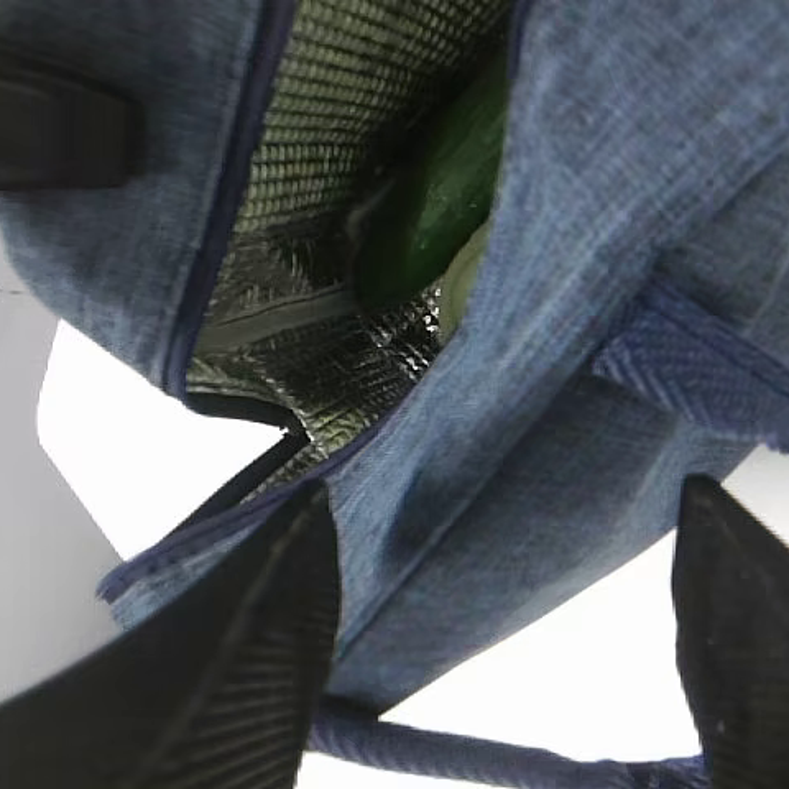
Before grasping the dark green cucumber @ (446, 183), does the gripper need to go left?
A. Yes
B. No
A
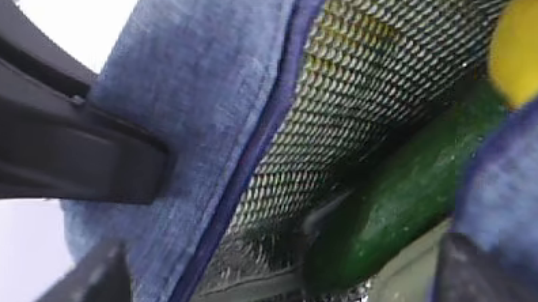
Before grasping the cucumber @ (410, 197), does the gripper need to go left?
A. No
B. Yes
A
